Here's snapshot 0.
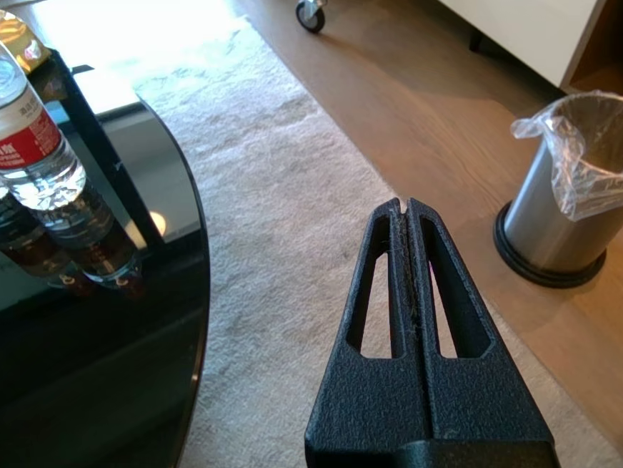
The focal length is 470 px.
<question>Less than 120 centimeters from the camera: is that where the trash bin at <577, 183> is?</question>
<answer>Yes.</answer>
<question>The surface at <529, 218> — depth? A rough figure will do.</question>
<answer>Approximately 83 centimeters.</answer>
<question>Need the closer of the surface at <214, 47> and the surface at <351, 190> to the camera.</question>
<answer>The surface at <351, 190>.</answer>
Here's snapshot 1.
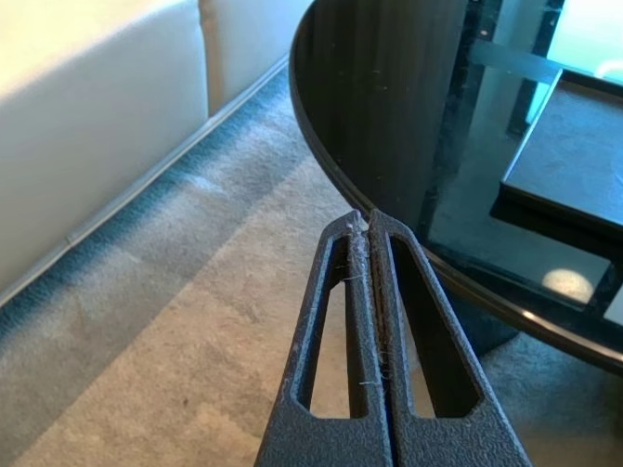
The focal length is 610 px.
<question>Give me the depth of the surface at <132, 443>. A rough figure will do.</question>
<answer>Approximately 84 centimeters.</answer>
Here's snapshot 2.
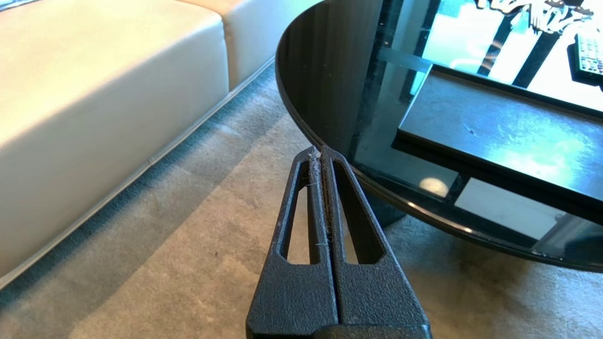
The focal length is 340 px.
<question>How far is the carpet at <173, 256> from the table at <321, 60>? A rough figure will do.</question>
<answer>Approximately 61 centimeters.</answer>
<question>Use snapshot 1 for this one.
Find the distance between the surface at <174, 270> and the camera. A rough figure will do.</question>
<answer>Approximately 109 centimeters.</answer>
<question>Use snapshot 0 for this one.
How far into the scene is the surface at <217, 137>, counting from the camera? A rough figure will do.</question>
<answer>Approximately 118 centimeters.</answer>
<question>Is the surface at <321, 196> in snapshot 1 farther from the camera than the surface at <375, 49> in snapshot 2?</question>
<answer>Yes.</answer>
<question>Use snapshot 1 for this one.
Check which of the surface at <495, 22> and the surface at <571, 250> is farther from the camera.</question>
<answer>The surface at <495, 22>.</answer>
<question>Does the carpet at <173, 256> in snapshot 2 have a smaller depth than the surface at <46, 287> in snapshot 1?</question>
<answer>Yes.</answer>
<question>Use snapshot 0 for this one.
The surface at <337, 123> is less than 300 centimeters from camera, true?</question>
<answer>Yes.</answer>
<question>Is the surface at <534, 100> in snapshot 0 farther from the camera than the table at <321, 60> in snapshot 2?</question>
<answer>Yes.</answer>
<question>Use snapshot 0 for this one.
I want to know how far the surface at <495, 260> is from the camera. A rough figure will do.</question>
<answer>Approximately 93 centimeters.</answer>
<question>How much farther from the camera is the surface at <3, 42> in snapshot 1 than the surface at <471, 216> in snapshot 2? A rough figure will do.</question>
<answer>32 centimeters.</answer>
